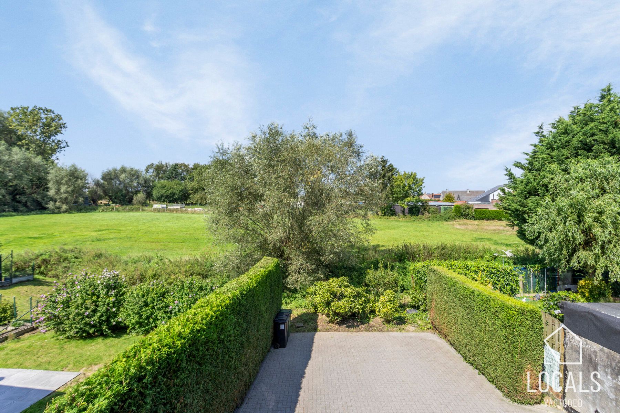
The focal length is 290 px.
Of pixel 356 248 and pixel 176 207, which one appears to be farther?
pixel 176 207

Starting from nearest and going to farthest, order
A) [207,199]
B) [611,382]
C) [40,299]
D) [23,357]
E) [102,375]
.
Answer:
[102,375] < [611,382] < [23,357] < [40,299] < [207,199]

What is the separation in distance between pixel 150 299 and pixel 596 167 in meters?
18.0

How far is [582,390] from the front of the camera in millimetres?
5461

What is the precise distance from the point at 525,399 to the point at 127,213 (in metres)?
51.1

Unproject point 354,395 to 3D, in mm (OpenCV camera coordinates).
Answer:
(965, 4120, 6258)

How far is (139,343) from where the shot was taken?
11.8 ft

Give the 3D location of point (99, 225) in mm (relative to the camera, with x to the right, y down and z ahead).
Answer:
(-23973, 2140, 32719)

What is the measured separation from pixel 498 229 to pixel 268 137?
123 ft

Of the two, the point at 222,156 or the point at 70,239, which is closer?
the point at 222,156

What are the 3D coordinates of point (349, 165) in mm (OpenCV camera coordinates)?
(2004, -2109, 14586)

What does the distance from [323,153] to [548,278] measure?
13838 mm

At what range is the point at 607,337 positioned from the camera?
5.05 m

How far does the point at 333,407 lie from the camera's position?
19.1 ft

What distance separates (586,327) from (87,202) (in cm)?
6549

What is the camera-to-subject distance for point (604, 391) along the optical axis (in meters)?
5.12

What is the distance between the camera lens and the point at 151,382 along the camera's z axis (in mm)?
3088

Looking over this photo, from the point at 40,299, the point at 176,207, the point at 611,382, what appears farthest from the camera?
the point at 176,207

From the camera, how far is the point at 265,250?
15.1 m

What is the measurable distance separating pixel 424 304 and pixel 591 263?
21.6 ft

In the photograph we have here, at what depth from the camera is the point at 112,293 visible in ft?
30.8

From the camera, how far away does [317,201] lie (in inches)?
580

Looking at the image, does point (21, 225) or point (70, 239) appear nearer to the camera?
point (70, 239)
